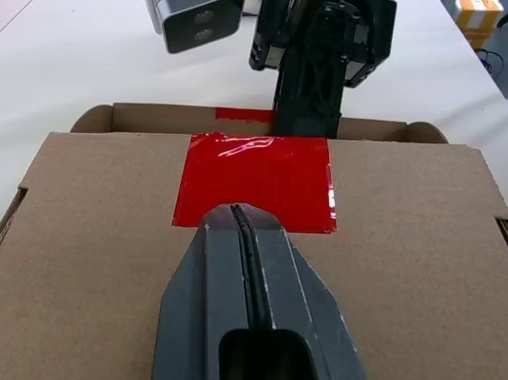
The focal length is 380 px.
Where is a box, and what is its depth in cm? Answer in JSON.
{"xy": [46, 337], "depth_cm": 9.0}
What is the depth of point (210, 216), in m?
0.087
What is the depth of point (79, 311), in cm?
9.4
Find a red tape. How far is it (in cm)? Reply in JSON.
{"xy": [276, 174], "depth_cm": 11.8}
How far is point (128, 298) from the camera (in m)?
0.095
